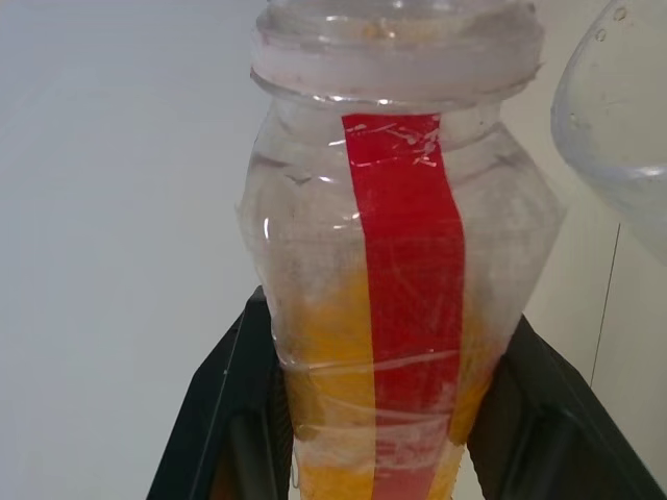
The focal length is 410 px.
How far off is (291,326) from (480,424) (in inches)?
1.44

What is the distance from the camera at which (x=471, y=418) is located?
0.229ft

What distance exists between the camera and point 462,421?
6.9 centimetres

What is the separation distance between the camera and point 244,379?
0.06m

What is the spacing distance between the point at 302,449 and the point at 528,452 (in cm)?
3.7

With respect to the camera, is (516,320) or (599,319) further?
(599,319)

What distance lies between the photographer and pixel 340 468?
72mm

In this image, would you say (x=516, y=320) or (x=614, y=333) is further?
(x=614, y=333)

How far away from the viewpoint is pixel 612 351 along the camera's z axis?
217 mm

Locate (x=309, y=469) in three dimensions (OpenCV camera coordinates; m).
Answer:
(-0.005, 0.040, 0.074)

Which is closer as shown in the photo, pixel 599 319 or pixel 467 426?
pixel 467 426

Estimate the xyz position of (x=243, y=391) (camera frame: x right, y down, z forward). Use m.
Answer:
(-0.014, 0.020, 0.059)

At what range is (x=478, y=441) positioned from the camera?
70 millimetres

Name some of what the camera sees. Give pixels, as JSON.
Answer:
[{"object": "red strip", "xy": [401, 313]}, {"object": "clear wine glass", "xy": [619, 126]}]

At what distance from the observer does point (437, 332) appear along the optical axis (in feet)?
0.20

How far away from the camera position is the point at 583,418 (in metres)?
0.06

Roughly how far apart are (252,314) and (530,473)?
1.98 inches
